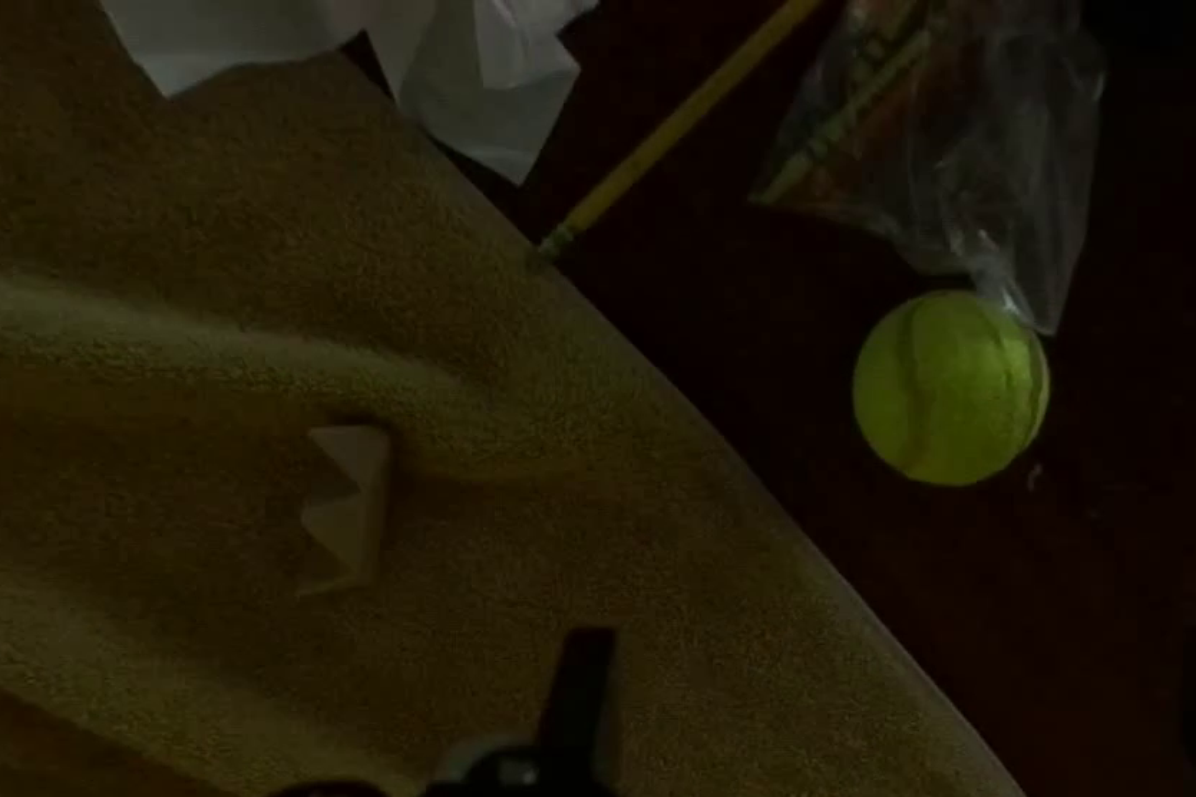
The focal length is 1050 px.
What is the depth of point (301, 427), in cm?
33.7
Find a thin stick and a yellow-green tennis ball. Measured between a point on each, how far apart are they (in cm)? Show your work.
Thin stick: pixel (671, 135), depth ≈ 33.1 cm
Yellow-green tennis ball: pixel (951, 386), depth ≈ 32.2 cm
Offset across the image ≈ 11.8 cm
Depth offset = 33.1 − 32.2 = 0.9 cm
Straight-line distance = √(offset across the image² + depth offset²) = √(11.8² + 0.9²) = 11.8 cm
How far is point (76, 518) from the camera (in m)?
0.344
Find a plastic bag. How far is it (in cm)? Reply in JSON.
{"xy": [958, 172], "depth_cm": 30.2}
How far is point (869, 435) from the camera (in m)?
0.347
